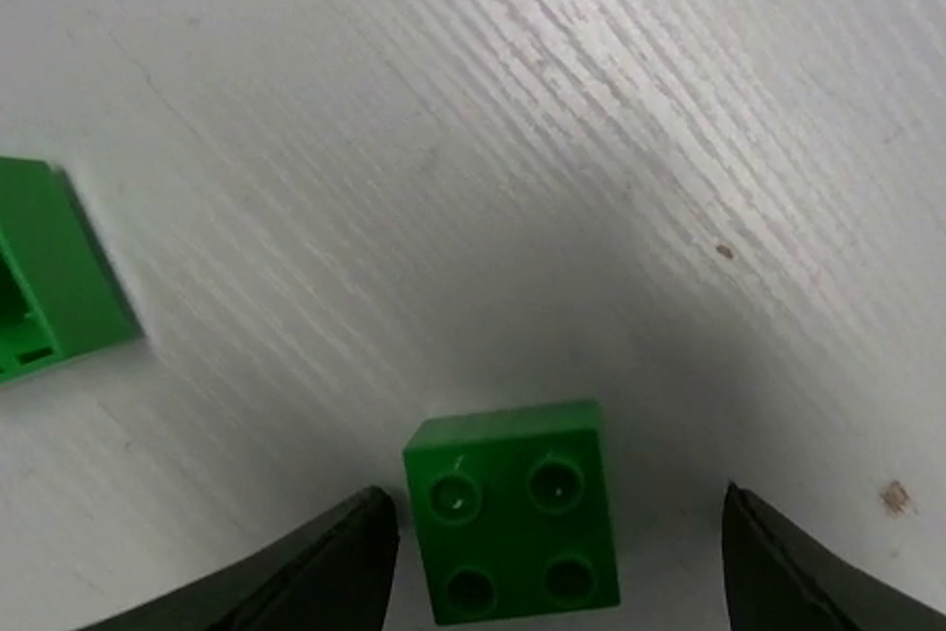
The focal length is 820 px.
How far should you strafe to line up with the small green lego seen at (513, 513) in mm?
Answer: 6 millimeters left
